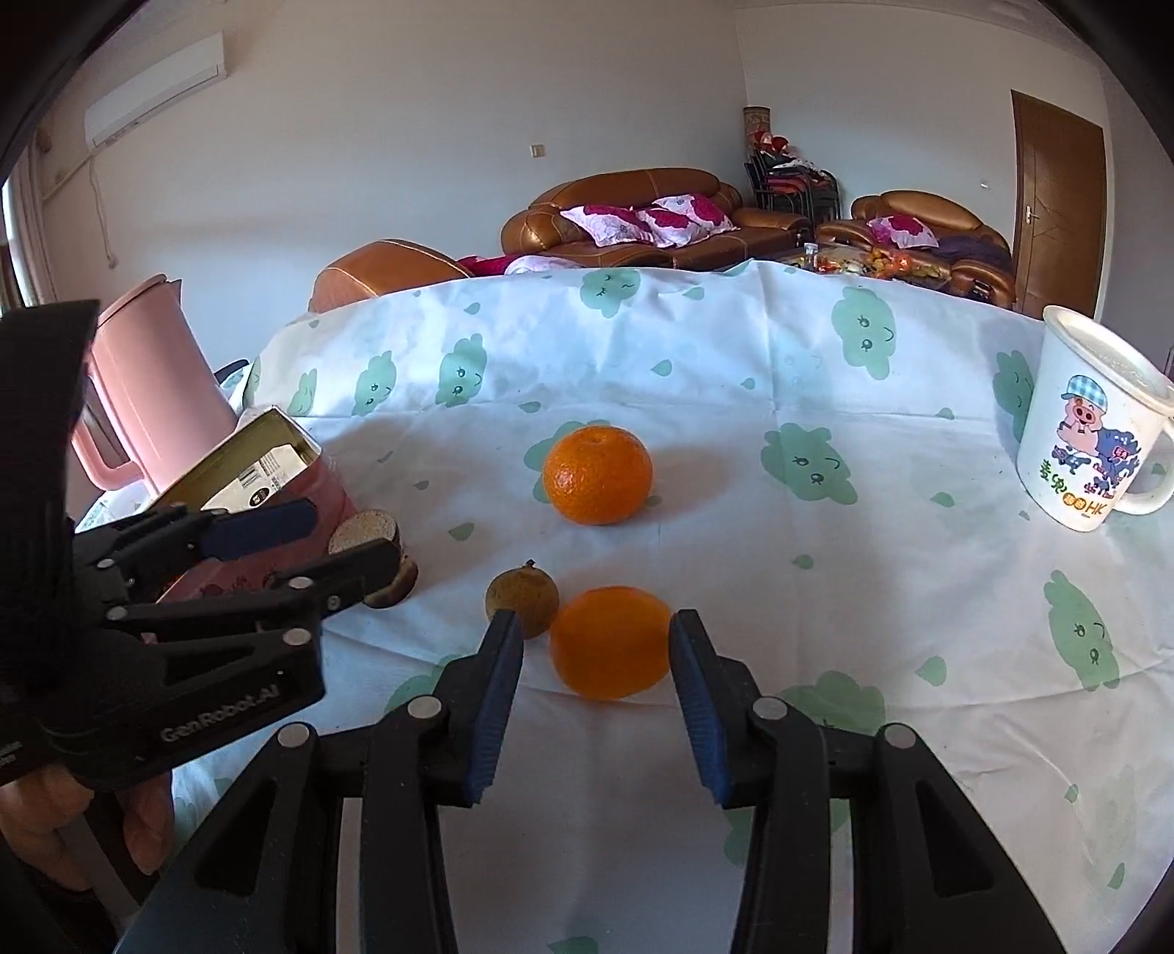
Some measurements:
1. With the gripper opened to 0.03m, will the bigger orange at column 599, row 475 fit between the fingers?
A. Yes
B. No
B
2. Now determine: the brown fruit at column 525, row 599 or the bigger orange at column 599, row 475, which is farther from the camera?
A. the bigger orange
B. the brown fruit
A
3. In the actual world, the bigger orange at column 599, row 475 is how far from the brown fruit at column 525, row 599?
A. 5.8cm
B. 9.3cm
A
